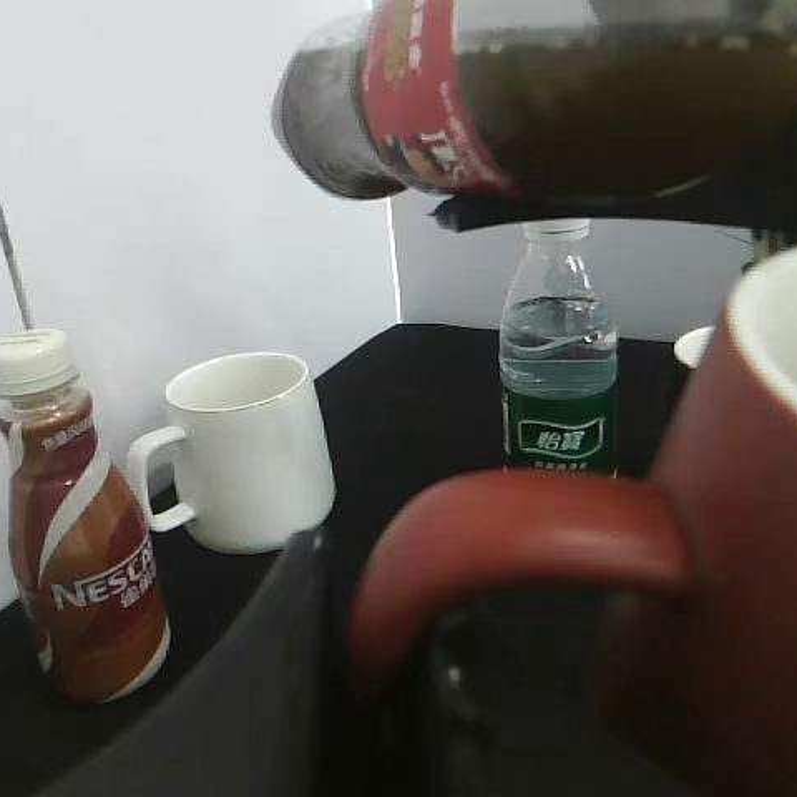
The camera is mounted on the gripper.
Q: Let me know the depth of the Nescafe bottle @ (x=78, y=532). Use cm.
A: 33
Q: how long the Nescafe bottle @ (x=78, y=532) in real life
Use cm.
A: 16
